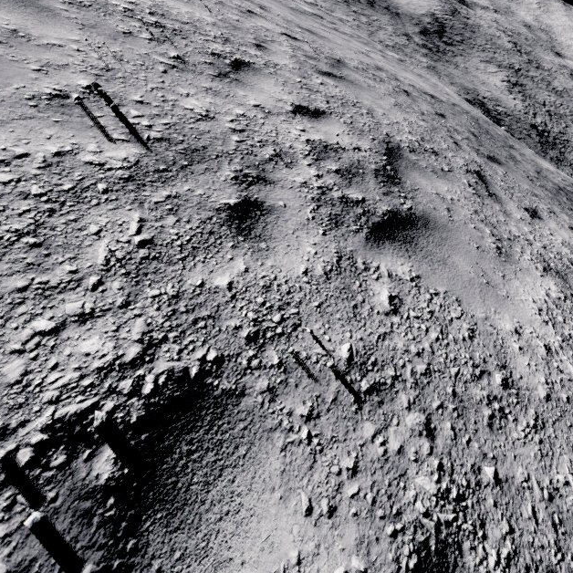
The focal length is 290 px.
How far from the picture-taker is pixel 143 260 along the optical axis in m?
1.40

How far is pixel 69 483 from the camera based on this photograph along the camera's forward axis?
870 millimetres

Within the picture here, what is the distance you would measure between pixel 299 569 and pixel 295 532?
0.31 feet

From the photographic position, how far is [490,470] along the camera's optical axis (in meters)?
1.42

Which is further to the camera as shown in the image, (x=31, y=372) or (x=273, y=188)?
(x=273, y=188)

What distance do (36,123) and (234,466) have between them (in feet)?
7.01

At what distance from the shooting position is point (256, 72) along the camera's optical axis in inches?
144

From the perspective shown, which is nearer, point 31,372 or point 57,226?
point 31,372

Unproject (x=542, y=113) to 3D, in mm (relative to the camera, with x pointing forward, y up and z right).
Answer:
(52734, 31153, 46147)

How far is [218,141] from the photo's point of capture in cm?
232

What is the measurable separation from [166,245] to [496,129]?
17144 mm

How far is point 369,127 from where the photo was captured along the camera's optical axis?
4.00 metres

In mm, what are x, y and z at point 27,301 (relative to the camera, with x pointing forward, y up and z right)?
(1112, -58, -983)

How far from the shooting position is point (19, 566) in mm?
750

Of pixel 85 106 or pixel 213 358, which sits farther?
pixel 85 106

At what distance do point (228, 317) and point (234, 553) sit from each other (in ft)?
2.78

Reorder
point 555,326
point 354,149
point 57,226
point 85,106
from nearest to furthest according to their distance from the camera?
1. point 57,226
2. point 85,106
3. point 555,326
4. point 354,149

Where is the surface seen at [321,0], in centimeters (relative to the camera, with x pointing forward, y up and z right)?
(3755, 3653, 448)

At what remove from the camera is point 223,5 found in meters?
5.58

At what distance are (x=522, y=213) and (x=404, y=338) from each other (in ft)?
14.3

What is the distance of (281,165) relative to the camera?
96.8 inches

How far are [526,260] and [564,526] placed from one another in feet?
9.13

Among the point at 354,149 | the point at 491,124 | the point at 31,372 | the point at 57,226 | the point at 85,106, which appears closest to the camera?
the point at 31,372
